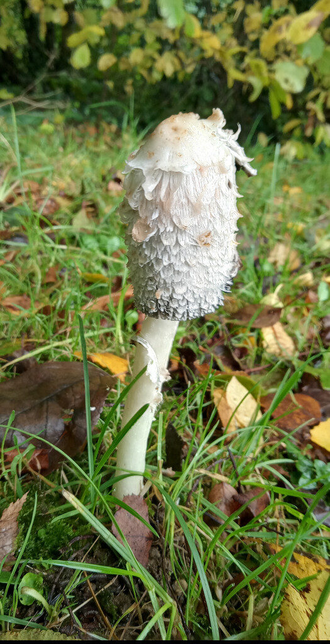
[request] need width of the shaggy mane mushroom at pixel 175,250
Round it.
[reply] About 5 centimeters.
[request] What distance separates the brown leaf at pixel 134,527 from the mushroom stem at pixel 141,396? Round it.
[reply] About 7 centimeters.
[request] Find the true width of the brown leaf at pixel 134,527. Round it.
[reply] About 2 centimeters.
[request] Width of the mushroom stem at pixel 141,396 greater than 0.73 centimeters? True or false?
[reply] True.
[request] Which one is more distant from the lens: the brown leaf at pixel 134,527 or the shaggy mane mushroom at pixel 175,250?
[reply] The brown leaf.
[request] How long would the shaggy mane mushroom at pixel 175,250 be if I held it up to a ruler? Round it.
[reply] About 17 centimeters.
